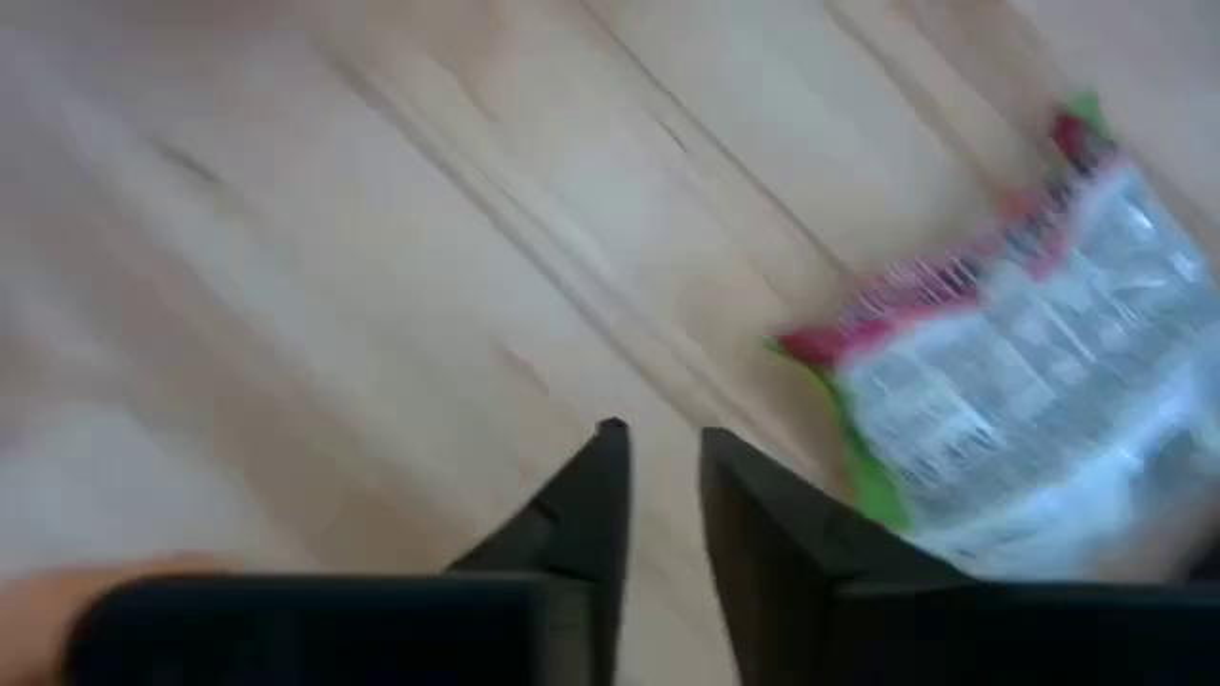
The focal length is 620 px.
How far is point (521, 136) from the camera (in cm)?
20.6
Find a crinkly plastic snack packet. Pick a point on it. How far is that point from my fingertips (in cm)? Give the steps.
Where the fingertips would meet: at (670, 450), depth ≈ 10.9 cm
Crinkly plastic snack packet: at (1009, 412), depth ≈ 18.0 cm
Ahead = object depth - fingertip depth = 18.0 - 10.9 = 7.1 cm
Right of the fingertips ≈ 10.6 cm
Down from the fingertips ≈ 0.1 cm
Straight-line distance = √(ahead² + right² + down²) = √(7.1² + 10.6² + 0.1²) = 12.8 cm
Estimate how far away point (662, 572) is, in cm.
20.0
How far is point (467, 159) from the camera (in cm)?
20.4
